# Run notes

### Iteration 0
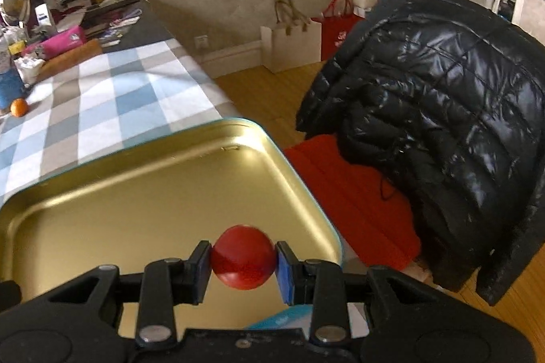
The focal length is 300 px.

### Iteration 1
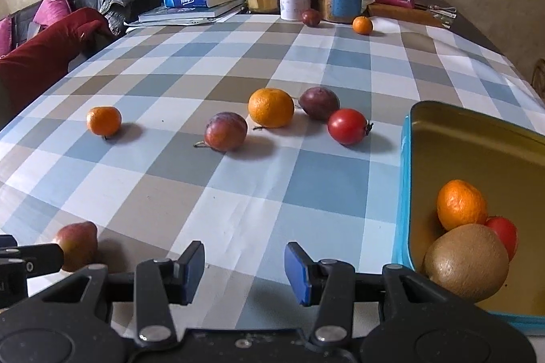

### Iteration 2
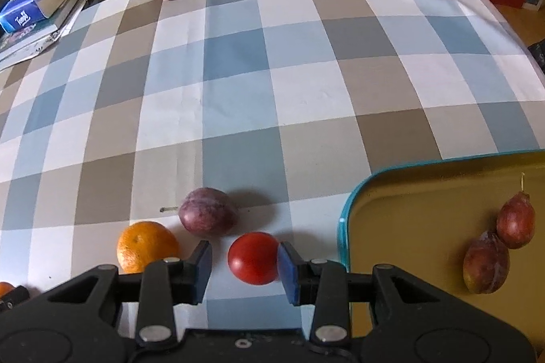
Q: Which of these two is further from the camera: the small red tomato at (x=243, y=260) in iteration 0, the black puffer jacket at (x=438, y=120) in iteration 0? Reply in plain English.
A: I think the black puffer jacket.
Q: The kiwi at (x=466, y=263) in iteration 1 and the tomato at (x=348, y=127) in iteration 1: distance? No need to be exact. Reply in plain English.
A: Roughly 16cm in a straight line.
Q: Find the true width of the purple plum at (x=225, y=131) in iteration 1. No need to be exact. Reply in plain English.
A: Maybe 4cm.
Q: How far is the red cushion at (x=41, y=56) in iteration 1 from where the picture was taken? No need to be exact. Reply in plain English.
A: About 51cm.
